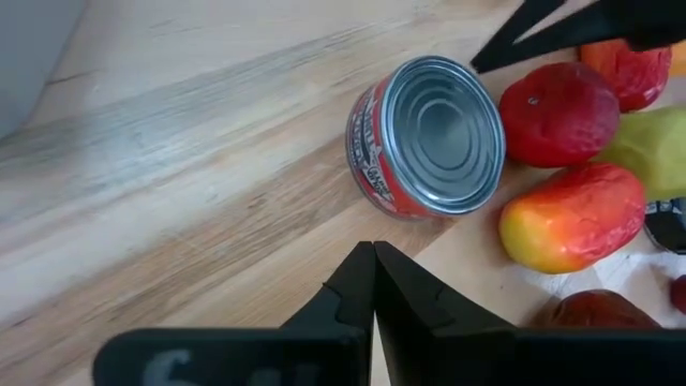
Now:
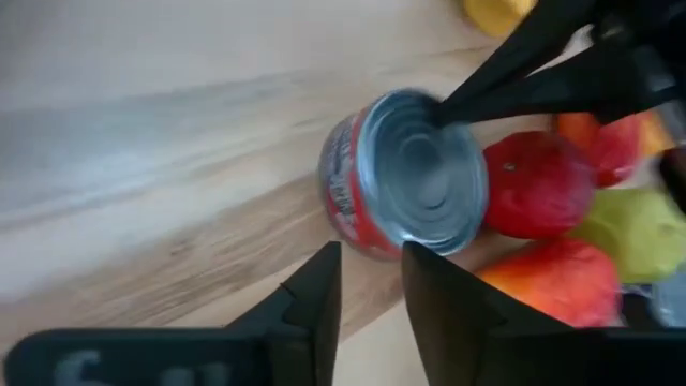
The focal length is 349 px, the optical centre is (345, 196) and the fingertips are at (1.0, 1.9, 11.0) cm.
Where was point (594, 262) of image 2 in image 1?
[622, 181]
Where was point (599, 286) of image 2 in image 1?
[628, 203]
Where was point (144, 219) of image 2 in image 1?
[223, 181]
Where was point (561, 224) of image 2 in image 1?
[588, 149]
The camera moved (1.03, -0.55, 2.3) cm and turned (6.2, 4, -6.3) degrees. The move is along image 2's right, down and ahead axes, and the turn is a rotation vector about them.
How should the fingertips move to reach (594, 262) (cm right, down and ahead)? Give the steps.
Same point in image 1: (622, 181)
Lens distortion: small
With the camera's turn undone = (622, 181) rotated by (-6.2, -4, 6.3) degrees = (584, 246)
Parallax in y = 246 - 262 = -16 px
Pixels from centre = 246 - 196 = 50 px
Depth = (focal length * move down - pixels from centre * move ahead) / parallax = (349 * (-0.55) - 50 * 2.3) / (-16) = (-191.95 - 115) / (-16) = -306.95 / (-16) = 19.2 cm
Right of the camera ≈ 13.9 cm
Down from the camera ≈ 3.7 cm
Offset = (right, down, depth) - fingertips = (13.9, 3.7, 19.2) - (1.0, 1.9, 11.0) = (12.9, 1.8, 8.2) cm
Between the fingers? no
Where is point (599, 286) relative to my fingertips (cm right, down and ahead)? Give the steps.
Same point in image 1: (628, 203)
Lens distortion: small
With the camera's turn undone = (628, 203) rotated by (-6.2, -4, 6.3) degrees = (589, 268)
Parallax in y = 268 - 286 = -18 px
Pixels from centre = 268 - 196 = 72 px
Depth = (focal length * move down - pixels from centre * move ahead) / parallax = (349 * (-0.55) - 72 * 2.3) / (-18) = (-191.95 - 165.6) / (-18) = -357.55 / (-18) = 19.9 cm
Right of the camera ≈ 14.7 cm
Down from the camera ≈ 5.2 cm
Offset = (right, down, depth) - fingertips = (14.7, 5.2, 19.9) - (1.0, 1.9, 11.0) = (13.7, 3.3, 8.9) cm
Between the fingers? no
